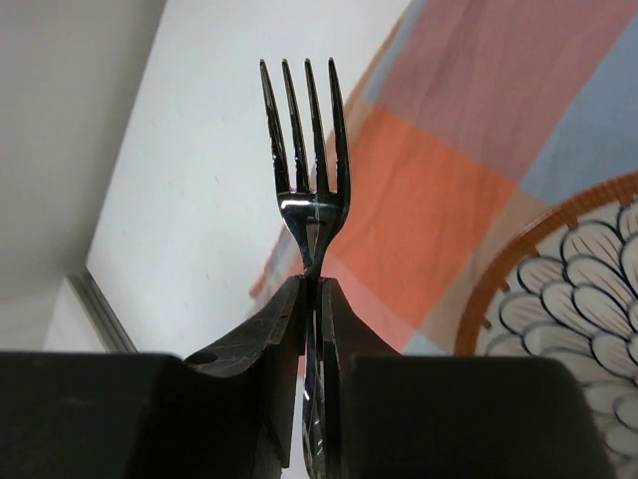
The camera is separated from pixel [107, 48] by 16 inches.
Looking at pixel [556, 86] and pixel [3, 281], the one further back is pixel [3, 281].
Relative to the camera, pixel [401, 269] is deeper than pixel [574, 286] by 2 inches.
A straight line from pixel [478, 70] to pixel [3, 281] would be 24 inches long.
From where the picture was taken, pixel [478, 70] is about 8 inches away.
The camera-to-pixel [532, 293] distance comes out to 8 inches.
